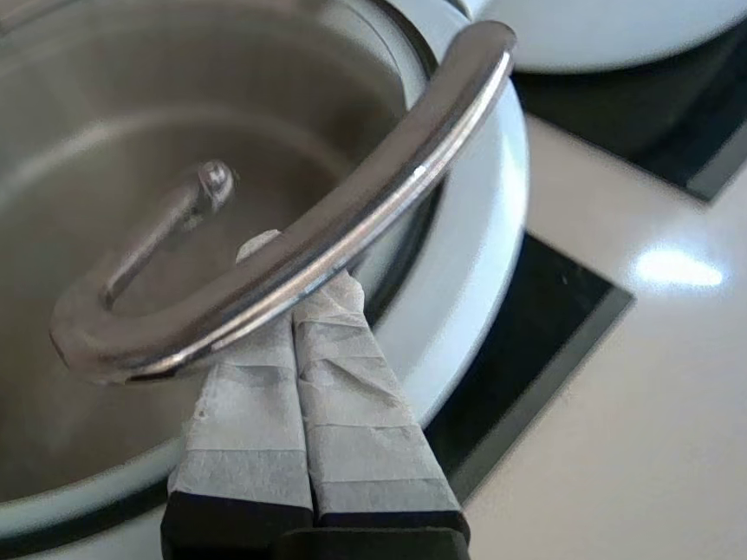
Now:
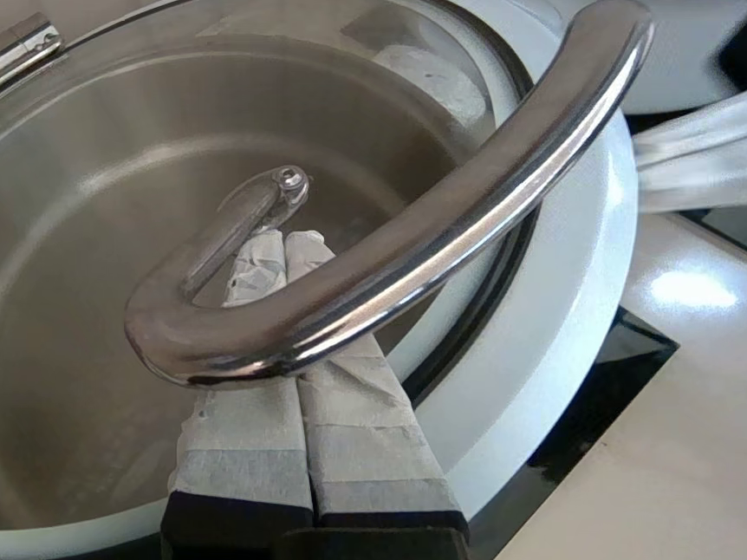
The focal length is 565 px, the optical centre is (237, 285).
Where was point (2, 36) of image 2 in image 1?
out of view
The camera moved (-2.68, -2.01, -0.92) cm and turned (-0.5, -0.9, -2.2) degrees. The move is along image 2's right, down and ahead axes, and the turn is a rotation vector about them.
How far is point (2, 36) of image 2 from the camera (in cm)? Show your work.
Same point in image 1: out of view, so can't triangulate
Depth by eye ≈ 35.5 cm
